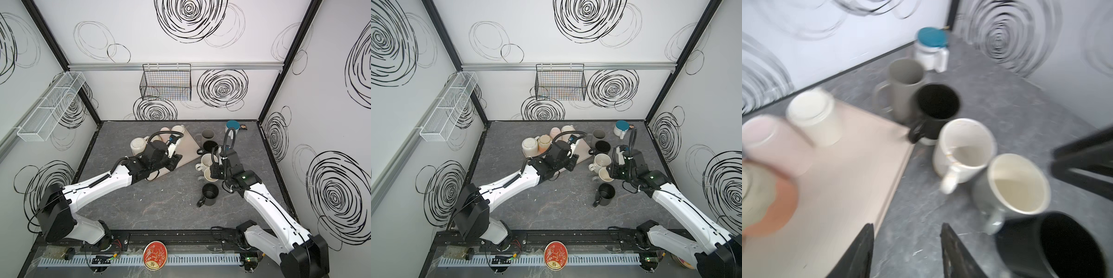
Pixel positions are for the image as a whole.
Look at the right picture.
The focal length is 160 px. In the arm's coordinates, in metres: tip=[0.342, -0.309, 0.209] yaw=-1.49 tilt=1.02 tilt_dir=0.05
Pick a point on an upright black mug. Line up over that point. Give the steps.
Upright black mug: at (1052, 245)
Going straight down, the gripper lands at: (899, 240)
Offset right in the picture ≈ 0.232 m
Offset up in the picture ≈ -0.010 m
Picture right, in the arm's axes = (cos(yaw), sin(yaw)) = (cos(-1.49), sin(-1.49)) = (0.081, -0.997)
Picture up, in the arm's axes = (-sin(yaw), cos(yaw)) = (0.997, 0.081)
Move = offset right × picture right + offset up × picture up = 0.232 × (0.081, -0.997) + (-0.010) × (0.997, 0.081) = (0.009, -0.232) m
Target = tip + move = (0.342, -0.309) + (0.009, -0.232) = (0.351, -0.541) m
Distance to move = √(0.009² + (-0.232)²) = 0.232 m
Lined up to begin with (within 0.02 m)? 0.232 ≥ 0.02, so no
